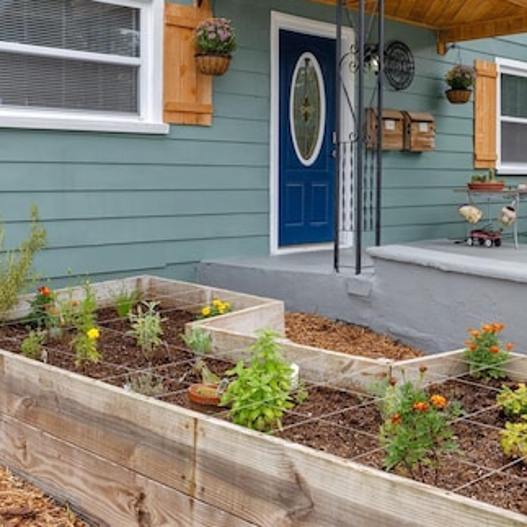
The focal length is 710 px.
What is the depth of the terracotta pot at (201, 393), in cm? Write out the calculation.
Opposite edges: (187, 394), (221, 394)
True size ~ 11.5 cm
Apparent size = 221 - 187 = 34 px
Depth = focal length * true size / apparent size = 710 * 11.5 / 34 = 240.1 cm
